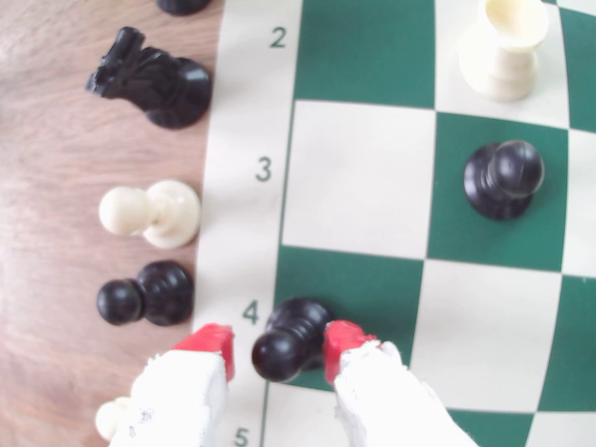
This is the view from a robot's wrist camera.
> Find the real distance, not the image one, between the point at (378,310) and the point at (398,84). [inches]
2.3
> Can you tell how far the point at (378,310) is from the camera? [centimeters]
12.5
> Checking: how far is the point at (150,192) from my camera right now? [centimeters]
13.7
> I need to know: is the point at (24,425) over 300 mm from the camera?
no
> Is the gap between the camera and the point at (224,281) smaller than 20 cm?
yes
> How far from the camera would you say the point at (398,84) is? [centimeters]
12.4
